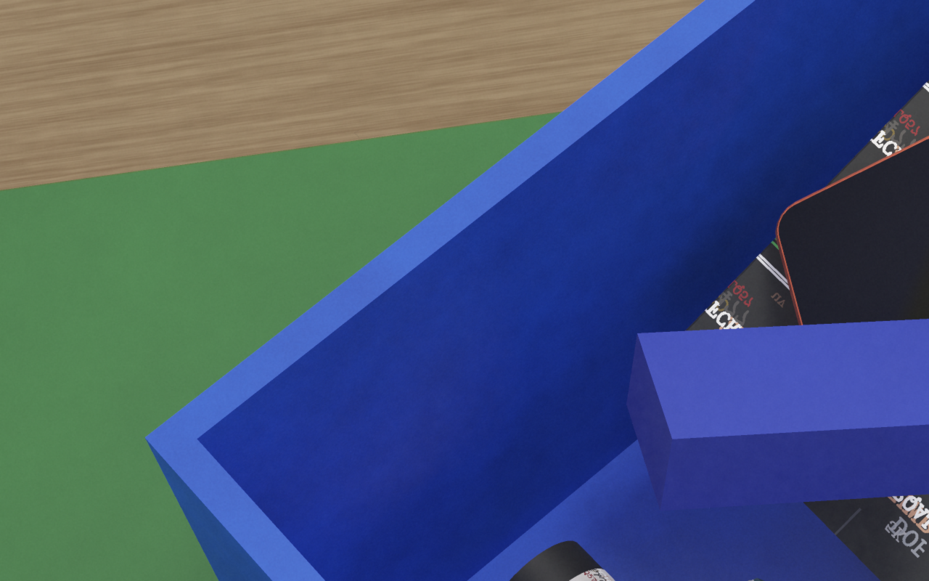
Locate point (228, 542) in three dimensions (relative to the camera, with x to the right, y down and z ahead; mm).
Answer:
(-69, 74, 735)

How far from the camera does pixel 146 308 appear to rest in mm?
1020

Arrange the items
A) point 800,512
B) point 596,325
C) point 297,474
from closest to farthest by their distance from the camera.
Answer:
point 297,474 < point 596,325 < point 800,512

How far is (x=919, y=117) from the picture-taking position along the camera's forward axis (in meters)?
0.85

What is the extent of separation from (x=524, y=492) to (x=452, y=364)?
0.12 metres

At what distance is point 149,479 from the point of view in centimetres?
98.1

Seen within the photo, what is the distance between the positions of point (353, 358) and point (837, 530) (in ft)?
0.59

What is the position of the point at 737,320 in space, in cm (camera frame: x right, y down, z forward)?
(9.3, 1.0, 85.4)

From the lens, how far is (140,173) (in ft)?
3.46

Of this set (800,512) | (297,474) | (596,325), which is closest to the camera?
(297,474)

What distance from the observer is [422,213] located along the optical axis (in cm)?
102.7

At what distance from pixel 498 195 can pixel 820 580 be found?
240 millimetres

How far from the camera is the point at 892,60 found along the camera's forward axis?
88.8cm

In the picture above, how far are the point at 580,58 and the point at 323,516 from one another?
795mm

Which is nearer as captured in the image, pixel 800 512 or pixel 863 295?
pixel 863 295

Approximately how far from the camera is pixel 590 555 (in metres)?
0.91

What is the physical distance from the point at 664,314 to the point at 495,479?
8.5 centimetres

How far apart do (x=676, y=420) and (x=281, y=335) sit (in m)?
0.12

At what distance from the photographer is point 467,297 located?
0.79m

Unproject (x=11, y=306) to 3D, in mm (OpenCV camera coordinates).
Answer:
(-186, 6, 1029)

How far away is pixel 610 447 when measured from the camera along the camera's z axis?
0.95m

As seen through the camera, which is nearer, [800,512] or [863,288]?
[863,288]

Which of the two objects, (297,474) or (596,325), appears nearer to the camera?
(297,474)
